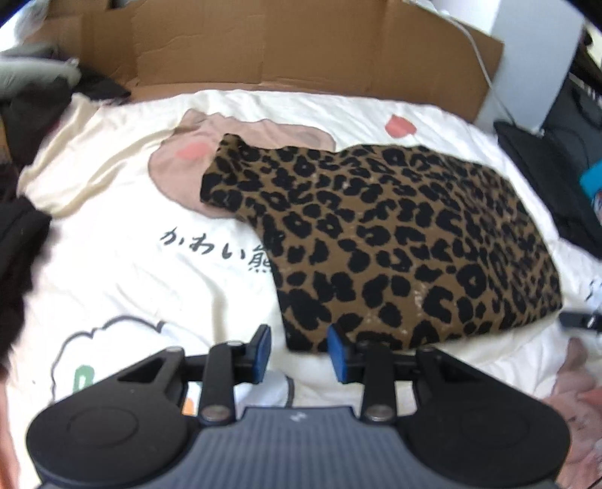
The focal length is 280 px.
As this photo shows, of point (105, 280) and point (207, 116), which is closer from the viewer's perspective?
point (105, 280)

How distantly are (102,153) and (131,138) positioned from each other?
44 mm

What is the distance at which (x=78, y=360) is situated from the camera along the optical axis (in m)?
0.145

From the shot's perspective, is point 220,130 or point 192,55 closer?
point 220,130

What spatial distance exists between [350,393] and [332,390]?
1.1 cm

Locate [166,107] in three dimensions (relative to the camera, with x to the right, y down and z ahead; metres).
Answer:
(-0.201, -0.239, 0.339)

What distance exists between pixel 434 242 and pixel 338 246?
3.02 inches

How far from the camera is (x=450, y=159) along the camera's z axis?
257 millimetres

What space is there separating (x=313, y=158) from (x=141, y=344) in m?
0.223

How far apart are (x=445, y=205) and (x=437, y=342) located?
0.378 ft

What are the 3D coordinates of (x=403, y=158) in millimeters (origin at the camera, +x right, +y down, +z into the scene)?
(105, -105, 247)

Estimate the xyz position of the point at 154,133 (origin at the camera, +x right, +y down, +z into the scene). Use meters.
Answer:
(-0.177, -0.161, 0.281)

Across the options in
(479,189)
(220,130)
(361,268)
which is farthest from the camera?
(220,130)

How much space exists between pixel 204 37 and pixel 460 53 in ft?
1.585

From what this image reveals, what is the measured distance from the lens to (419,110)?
39.5 centimetres

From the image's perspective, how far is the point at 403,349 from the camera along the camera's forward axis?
16.8cm

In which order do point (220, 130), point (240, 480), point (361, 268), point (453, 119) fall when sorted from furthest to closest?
1. point (453, 119)
2. point (220, 130)
3. point (361, 268)
4. point (240, 480)

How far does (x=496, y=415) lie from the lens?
4.7 cm

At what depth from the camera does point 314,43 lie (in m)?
0.382

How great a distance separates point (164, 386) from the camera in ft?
0.220

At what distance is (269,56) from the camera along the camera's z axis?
1.356 ft

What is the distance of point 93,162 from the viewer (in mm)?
256
